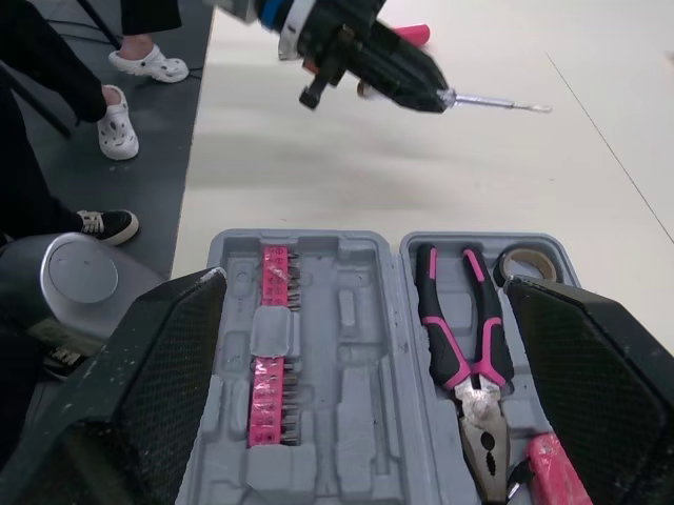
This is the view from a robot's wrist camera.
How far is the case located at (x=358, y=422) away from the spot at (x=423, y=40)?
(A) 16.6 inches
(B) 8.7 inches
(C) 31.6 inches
A
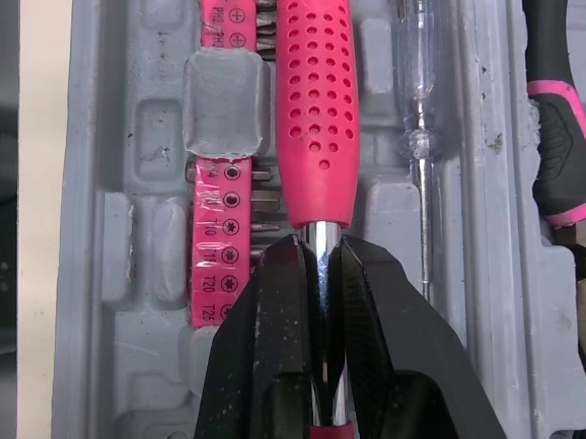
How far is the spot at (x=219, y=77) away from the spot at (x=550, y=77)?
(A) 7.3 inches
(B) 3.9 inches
B
